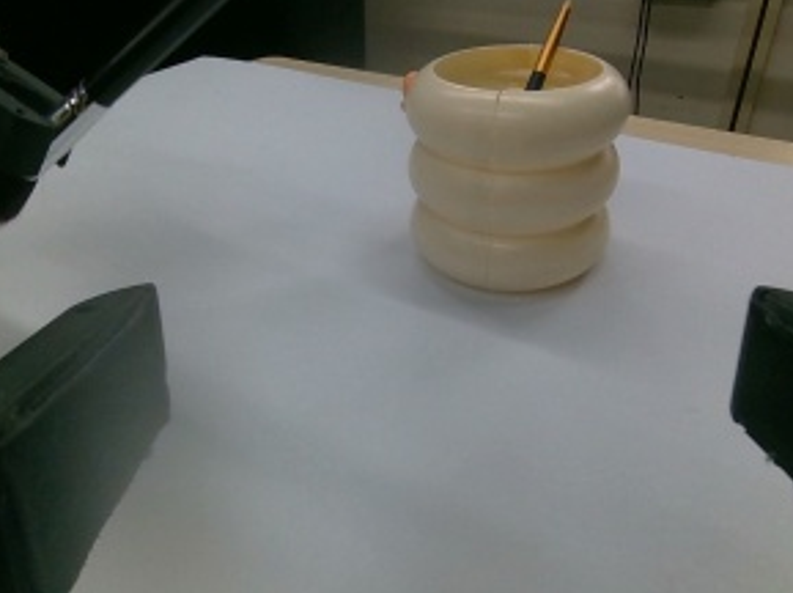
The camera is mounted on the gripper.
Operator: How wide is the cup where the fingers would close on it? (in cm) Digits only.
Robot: 9.7
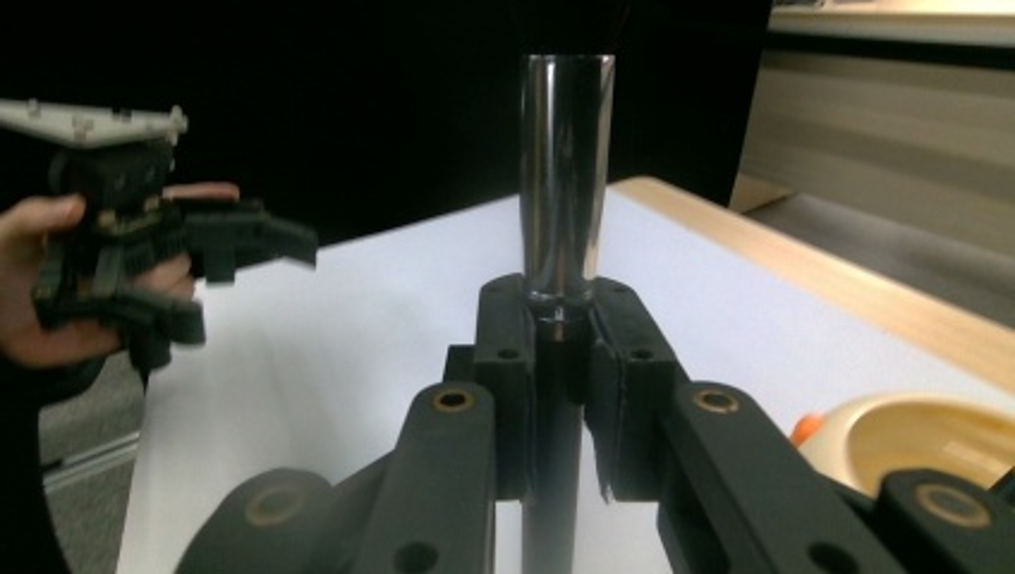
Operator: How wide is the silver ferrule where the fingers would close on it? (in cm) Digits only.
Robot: 1.3
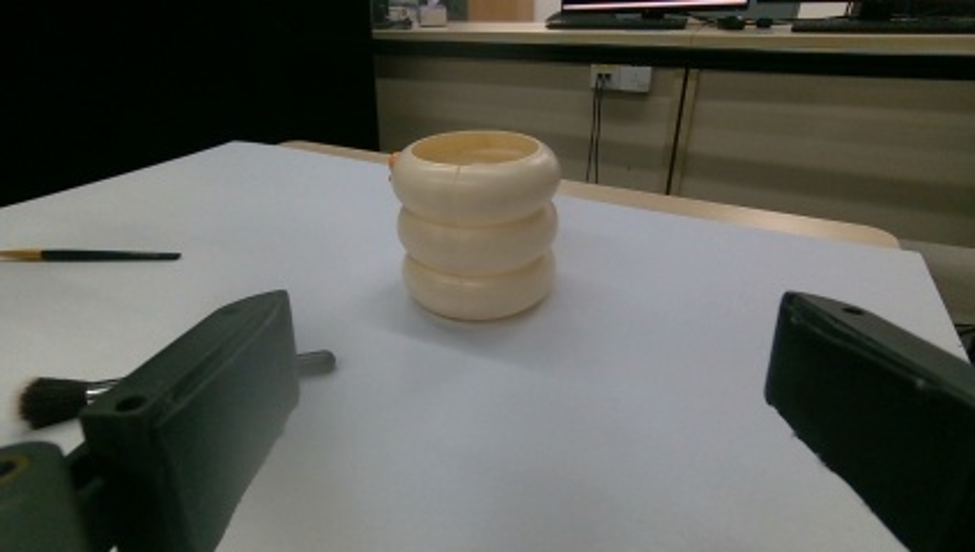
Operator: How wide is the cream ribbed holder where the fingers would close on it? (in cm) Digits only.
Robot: 9.4
